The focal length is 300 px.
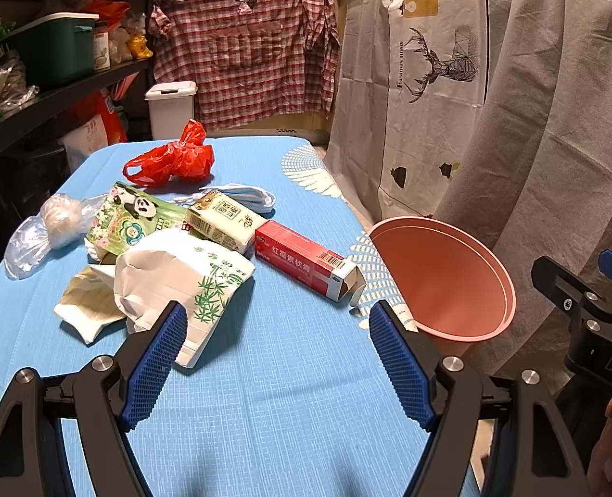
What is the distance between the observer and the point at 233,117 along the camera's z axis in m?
1.194

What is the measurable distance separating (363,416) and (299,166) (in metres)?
0.411

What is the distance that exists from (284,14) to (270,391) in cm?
132.2

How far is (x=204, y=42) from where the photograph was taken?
951mm

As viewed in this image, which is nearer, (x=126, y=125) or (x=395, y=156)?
(x=395, y=156)

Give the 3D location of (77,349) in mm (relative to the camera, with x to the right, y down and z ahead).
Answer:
(-187, 90, 183)

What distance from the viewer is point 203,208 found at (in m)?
0.292

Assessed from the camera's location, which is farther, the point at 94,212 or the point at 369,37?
the point at 369,37

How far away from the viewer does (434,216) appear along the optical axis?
56.0cm

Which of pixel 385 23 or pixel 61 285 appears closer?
pixel 61 285

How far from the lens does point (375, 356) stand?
0.759 feet

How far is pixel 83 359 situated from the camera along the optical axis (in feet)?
0.587

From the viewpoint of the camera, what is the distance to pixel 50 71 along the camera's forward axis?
1.132 ft

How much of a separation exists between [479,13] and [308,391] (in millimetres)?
660

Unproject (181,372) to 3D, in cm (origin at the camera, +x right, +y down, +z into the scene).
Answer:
(-9.1, 9.6, 19.5)

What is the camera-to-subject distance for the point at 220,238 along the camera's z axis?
0.963 feet

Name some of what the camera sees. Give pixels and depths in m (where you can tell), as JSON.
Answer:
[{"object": "cream tissue pack", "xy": [226, 221], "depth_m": 0.295}, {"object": "blue tablecloth", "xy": [279, 417], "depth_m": 0.182}, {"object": "pink bin", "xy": [447, 283], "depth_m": 0.499}, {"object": "clear plastic bag", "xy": [48, 226]}, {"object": "crumpled beige wrapper", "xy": [88, 303], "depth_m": 0.199}, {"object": "knotted red plastic bag", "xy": [173, 158], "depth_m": 0.368}]

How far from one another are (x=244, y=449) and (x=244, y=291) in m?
0.146
